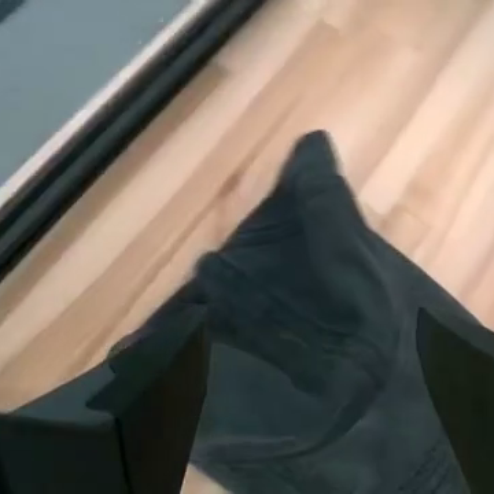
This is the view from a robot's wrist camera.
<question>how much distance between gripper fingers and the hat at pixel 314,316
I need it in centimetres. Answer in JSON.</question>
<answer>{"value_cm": 14.1}</answer>
